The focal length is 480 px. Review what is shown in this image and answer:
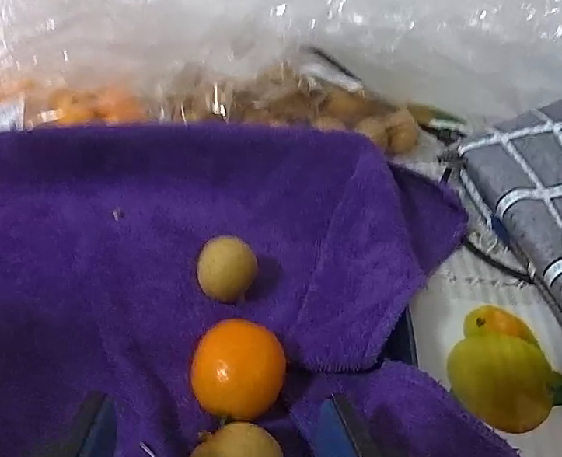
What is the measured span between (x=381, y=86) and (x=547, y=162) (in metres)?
0.11

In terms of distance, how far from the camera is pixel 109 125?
0.792 feet

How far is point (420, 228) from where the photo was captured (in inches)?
9.11

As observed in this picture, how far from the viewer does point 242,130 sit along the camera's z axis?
9.44 inches

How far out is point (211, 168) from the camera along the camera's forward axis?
0.792 feet

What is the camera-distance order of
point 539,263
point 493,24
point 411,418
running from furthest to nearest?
1. point 493,24
2. point 539,263
3. point 411,418

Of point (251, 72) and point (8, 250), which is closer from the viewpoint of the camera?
point (8, 250)

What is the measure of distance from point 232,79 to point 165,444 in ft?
0.69

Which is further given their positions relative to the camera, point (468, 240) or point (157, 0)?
point (157, 0)

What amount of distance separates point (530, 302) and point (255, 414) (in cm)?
14.9

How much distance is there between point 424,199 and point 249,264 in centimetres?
10.6

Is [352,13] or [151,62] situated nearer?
[352,13]

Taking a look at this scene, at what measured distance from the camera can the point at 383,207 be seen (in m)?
0.20

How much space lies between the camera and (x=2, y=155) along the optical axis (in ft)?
0.79

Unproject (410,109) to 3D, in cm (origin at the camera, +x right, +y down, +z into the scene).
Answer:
(8.7, -8.0, 30.6)

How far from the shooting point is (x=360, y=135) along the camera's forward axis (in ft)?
0.78

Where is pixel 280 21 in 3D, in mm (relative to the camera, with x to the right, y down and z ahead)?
(2, -115, 249)

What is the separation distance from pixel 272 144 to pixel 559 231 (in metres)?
0.14

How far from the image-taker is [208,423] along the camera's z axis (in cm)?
15.0

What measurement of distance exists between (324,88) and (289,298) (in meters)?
0.14

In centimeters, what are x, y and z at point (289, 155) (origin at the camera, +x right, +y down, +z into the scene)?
(0.5, -3.6, 23.7)

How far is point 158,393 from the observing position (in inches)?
6.21

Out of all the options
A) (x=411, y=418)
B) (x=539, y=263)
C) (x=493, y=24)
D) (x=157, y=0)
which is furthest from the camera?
(x=157, y=0)
